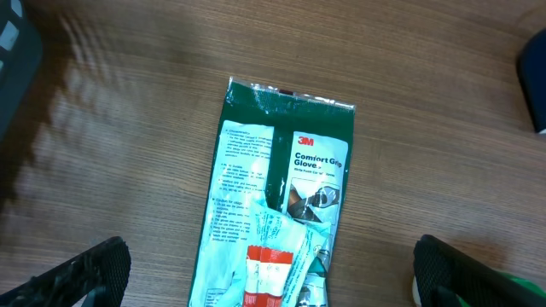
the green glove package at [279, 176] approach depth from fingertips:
16.0 cm
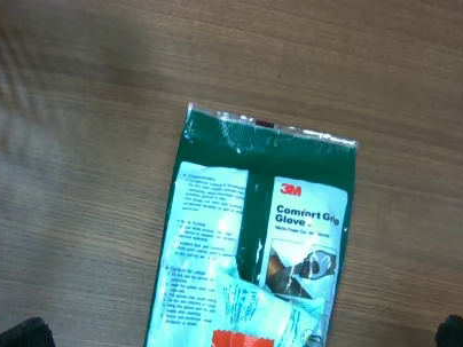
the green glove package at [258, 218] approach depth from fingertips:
16.8 cm
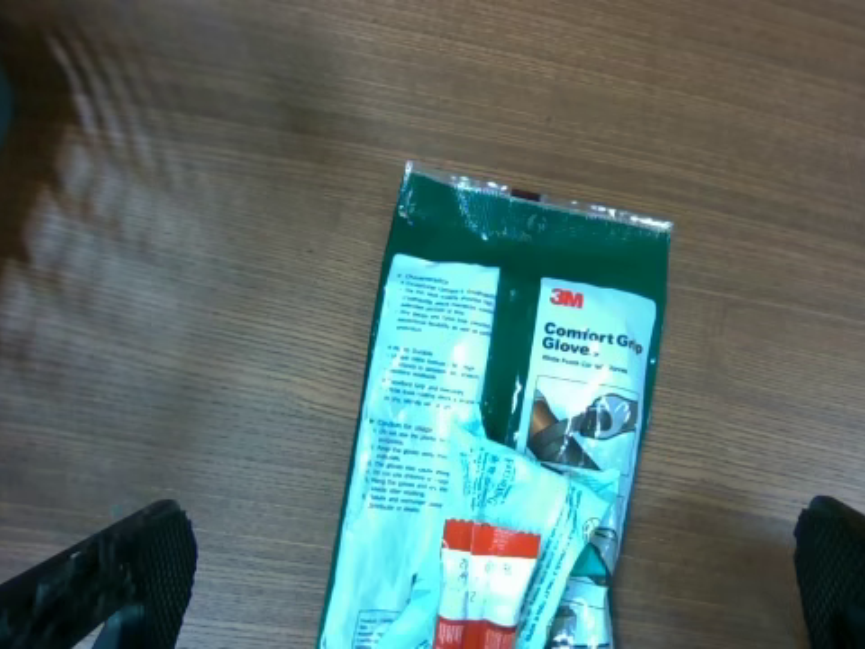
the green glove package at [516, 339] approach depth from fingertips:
16.9 cm
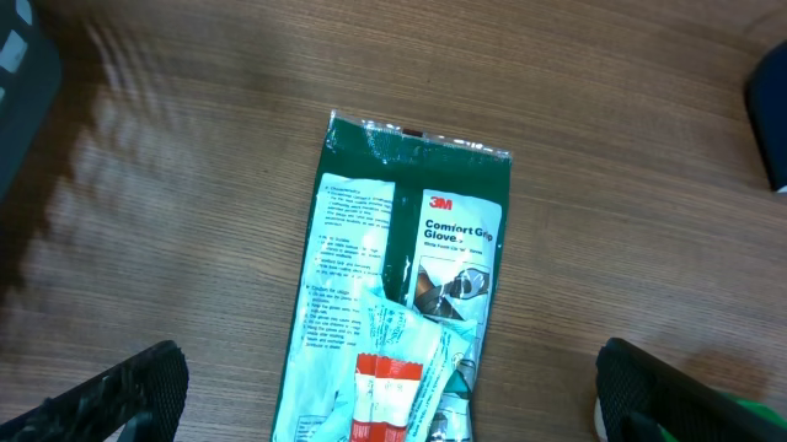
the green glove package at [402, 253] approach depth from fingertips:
16.0 cm
